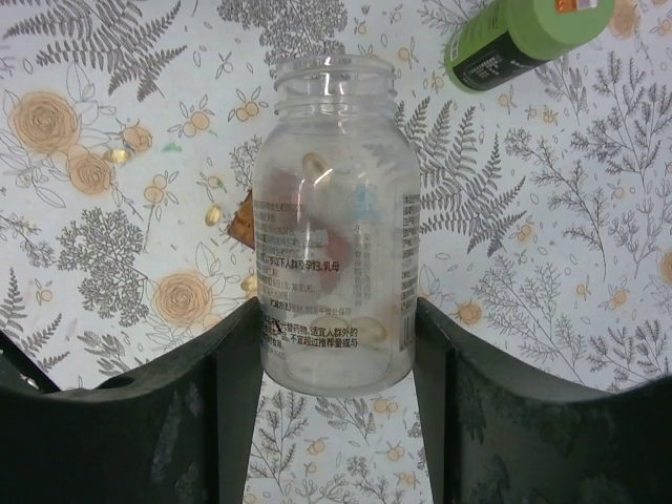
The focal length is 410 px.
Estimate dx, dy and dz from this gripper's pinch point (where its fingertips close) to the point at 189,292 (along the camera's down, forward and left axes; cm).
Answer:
(0.7, 15.2, 10.9)

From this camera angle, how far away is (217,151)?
291 millimetres

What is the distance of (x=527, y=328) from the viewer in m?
0.356

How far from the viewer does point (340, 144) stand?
0.351 feet

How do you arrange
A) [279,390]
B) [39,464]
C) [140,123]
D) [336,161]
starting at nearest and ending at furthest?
[39,464] → [336,161] → [140,123] → [279,390]

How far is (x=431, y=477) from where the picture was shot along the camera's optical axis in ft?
0.375

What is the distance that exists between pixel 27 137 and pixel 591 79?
0.424m

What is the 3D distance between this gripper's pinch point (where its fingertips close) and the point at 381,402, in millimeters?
220

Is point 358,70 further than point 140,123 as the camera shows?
No

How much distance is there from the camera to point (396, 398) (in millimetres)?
343

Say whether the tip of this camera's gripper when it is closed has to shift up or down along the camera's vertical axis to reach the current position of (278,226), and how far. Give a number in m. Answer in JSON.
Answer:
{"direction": "up", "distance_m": 0.027}

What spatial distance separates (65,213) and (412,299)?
0.265m

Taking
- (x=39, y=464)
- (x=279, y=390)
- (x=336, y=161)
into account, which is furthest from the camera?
(x=279, y=390)

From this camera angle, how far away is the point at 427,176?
321 millimetres

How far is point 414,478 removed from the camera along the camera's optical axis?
35.7cm

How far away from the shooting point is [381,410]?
34.2 cm

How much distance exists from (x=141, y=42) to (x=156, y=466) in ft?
0.963

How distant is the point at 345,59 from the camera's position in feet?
0.357

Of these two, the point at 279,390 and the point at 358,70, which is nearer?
the point at 358,70

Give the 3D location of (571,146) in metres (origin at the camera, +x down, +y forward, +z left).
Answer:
(-0.092, 0.340, -0.193)

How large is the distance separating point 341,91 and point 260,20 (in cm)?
22.1

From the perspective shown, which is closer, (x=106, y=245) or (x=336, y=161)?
(x=336, y=161)

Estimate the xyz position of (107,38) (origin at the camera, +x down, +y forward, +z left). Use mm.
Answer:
(-144, 269, 154)

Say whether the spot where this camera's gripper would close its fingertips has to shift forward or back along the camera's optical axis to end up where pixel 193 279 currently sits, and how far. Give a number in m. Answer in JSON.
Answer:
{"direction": "forward", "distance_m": 0.151}

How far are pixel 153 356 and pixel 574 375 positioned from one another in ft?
1.182

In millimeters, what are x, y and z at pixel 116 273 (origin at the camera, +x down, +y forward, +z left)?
(12, 290, 159)

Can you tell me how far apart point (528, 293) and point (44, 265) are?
1.226 feet
